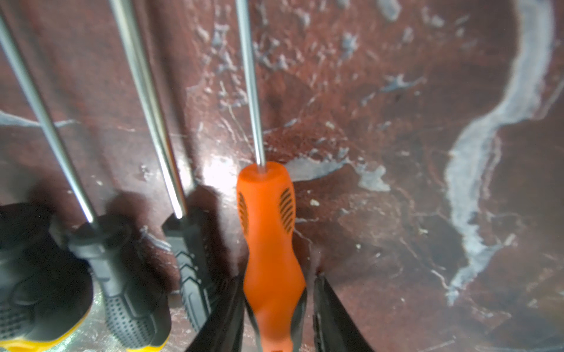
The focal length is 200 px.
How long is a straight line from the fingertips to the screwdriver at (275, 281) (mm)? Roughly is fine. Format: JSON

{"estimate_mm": 29}

